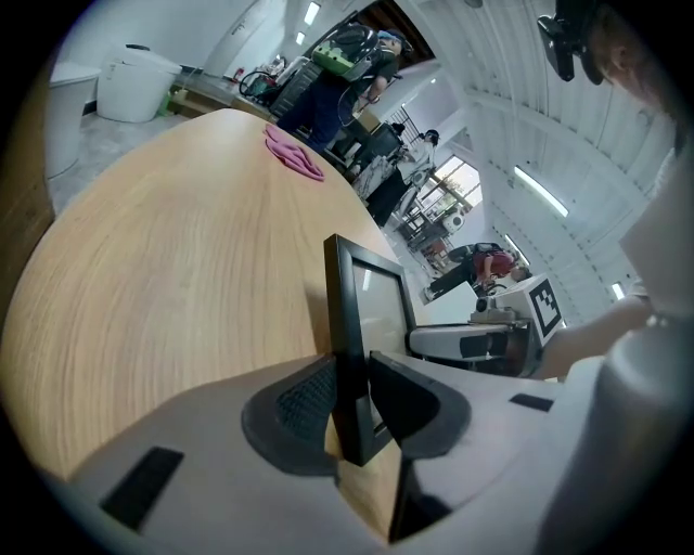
Input: Could you check which is nearer to the camera, the spot at x=239, y=353 or the spot at x=482, y=224?
Output: spot at x=239, y=353
Input: More than 48 mm between the camera and the spot at x=204, y=222?
Output: yes
Input: Which one's further back, the spot at x=285, y=243 or the spot at x=198, y=248?
Output: spot at x=285, y=243
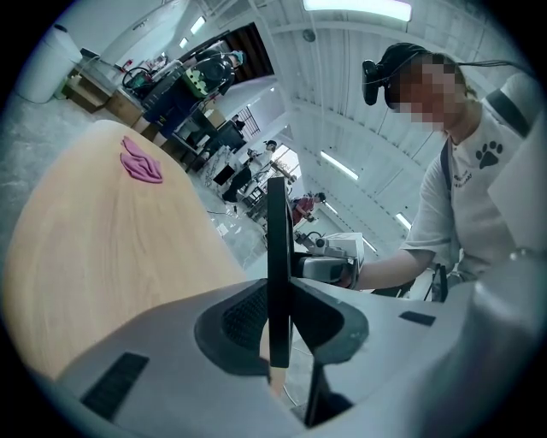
Input: Could you check which is nearer to the camera, the spot at x=384, y=209 or the spot at x=344, y=254?
Output: spot at x=344, y=254
Input: More than 1000 mm between the camera and the spot at x=261, y=145?
Output: yes
Input: Which one's further back, the spot at x=212, y=286 or the spot at x=221, y=251?
Output: spot at x=221, y=251
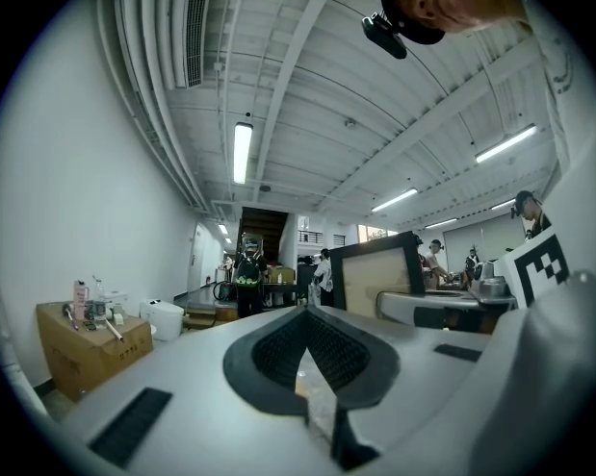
Input: Could you check which is nearer to the camera, the spot at x=376, y=120 or the spot at x=372, y=179?
Output: spot at x=376, y=120
Input: More than 1000 mm between the camera and the spot at x=247, y=275?
Output: yes
Input: Which one's further back, the spot at x=284, y=106 or the spot at x=309, y=133?
Output: spot at x=309, y=133
